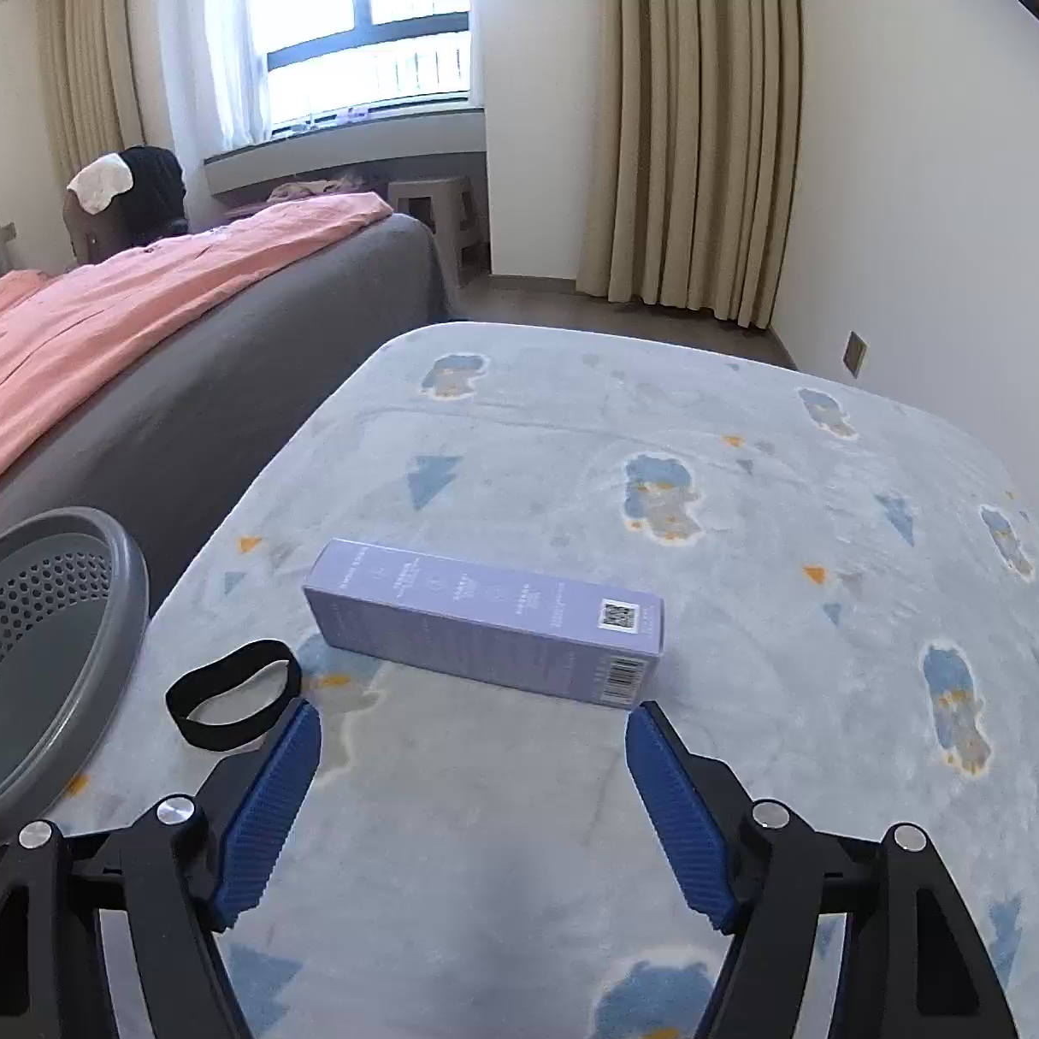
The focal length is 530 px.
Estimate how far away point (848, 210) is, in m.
0.810
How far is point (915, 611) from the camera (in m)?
0.238
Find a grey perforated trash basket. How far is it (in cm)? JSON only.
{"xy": [48, 604], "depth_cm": 34.9}
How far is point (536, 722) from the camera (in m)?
0.217
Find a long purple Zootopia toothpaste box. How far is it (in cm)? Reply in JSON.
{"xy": [590, 642], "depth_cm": 19.3}
